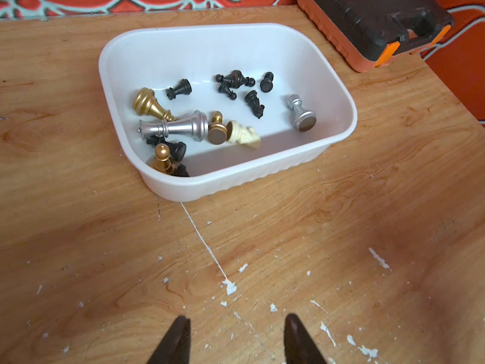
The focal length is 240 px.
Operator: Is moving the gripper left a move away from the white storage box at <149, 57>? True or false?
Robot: false
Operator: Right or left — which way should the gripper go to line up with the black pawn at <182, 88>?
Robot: left
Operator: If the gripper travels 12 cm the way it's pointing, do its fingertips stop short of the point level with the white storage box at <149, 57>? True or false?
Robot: true
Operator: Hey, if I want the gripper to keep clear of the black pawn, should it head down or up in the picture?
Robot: down
